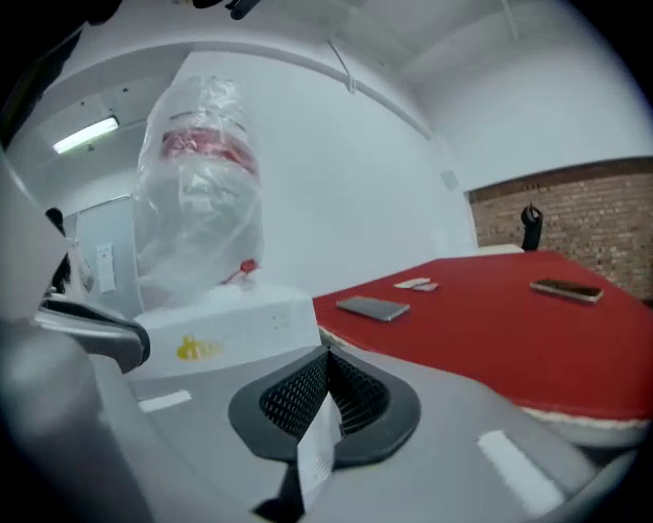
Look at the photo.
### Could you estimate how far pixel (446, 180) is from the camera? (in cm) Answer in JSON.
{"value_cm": 121.7}

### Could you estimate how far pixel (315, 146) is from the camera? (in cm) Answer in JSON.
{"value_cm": 54.3}

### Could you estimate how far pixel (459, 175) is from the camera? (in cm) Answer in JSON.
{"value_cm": 114.3}

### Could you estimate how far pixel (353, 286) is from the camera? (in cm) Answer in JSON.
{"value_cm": 59.7}

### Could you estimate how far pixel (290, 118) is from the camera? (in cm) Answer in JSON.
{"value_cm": 49.4}

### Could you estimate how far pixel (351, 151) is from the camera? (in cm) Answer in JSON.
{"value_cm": 63.2}

